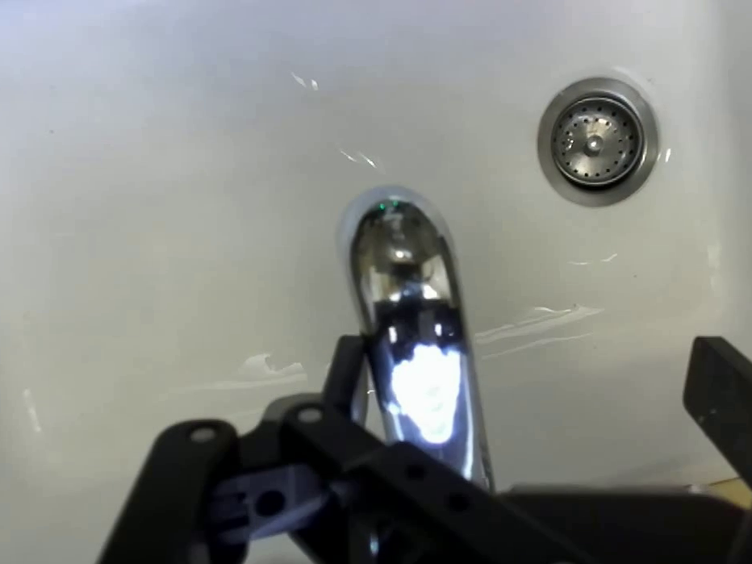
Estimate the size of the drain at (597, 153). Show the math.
Real size ≈ 10.9 cm
Edge pixels: (597, 78), (597, 205)
Size in the image = 205 - 78 = 127 px
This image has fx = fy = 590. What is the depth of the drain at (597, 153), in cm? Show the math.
Depth = focal length · real size / size in the image = 590 · 10.9 / 127 = 50.6 cm
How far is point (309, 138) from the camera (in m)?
0.49
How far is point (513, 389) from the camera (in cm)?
52.6
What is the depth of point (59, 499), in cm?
48.3
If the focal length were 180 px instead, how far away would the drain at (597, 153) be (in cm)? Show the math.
Depth = focal length · real size / size in the image = 180 · 10.9 / 127 = 15.4 cm
